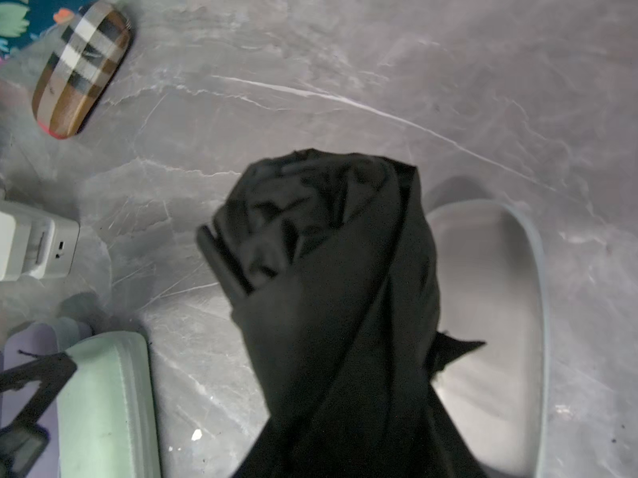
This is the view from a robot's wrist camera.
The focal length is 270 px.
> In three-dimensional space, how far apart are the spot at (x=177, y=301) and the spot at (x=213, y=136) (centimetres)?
Approx. 16.8 centimetres.
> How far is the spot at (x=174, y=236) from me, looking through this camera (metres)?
Approx. 0.312 metres.
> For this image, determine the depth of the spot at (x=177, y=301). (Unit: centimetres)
Approx. 30.5 centimetres.
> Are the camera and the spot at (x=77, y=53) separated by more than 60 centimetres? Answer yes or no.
No.
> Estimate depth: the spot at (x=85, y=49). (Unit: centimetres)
Approx. 32.7 centimetres.
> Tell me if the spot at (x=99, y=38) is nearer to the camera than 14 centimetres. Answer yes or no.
No.
